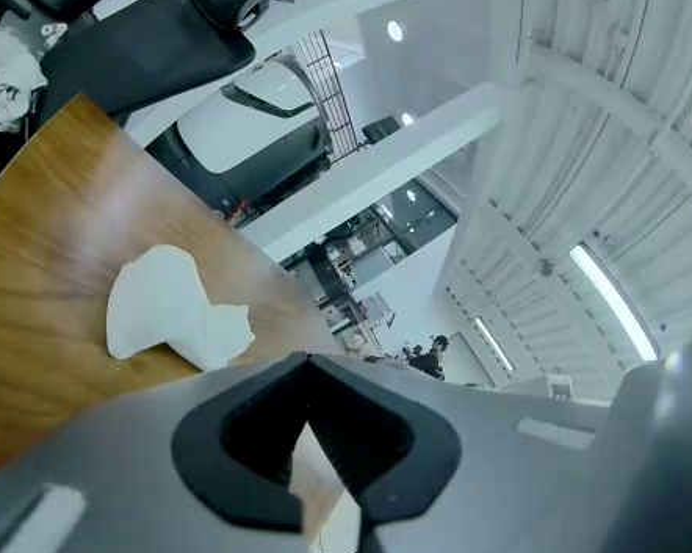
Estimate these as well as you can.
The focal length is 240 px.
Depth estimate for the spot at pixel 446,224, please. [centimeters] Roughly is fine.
Roughly 674 cm
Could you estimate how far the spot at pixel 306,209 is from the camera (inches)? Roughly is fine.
Roughly 52 in
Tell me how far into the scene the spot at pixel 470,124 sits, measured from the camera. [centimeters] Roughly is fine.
Roughly 131 cm
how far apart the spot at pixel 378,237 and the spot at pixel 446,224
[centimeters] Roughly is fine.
Roughly 212 cm
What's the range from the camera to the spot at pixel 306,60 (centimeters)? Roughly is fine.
Roughly 480 cm
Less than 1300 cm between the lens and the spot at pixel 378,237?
Yes
